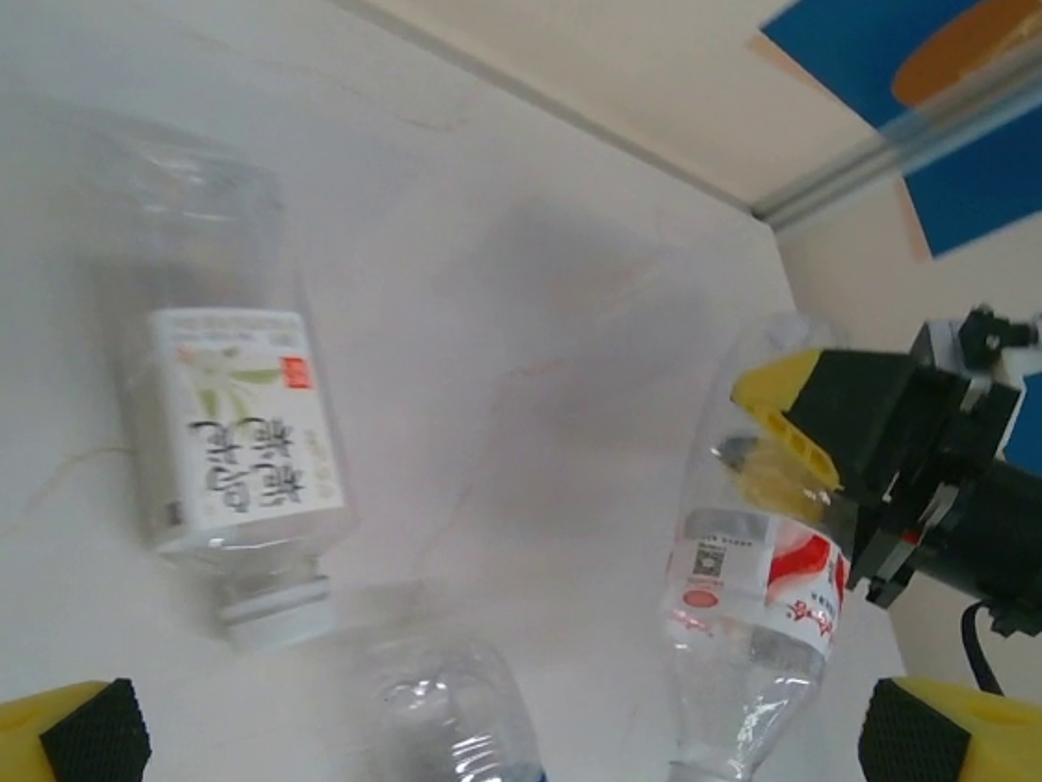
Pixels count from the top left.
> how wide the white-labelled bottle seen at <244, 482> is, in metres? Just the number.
0.075
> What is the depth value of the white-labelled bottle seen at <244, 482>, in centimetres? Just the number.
25.6
